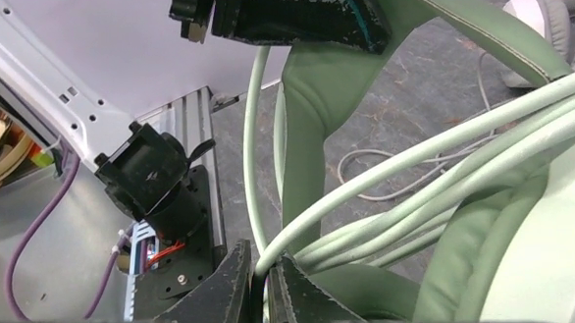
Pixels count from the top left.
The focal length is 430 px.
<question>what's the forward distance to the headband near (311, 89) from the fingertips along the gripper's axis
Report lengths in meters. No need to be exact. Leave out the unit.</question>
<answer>0.10</answer>
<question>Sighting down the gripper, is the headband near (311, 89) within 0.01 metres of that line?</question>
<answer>Nope.</answer>
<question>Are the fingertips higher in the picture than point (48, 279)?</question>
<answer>Yep.</answer>
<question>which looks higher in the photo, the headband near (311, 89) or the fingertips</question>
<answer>The headband near (311, 89).</answer>
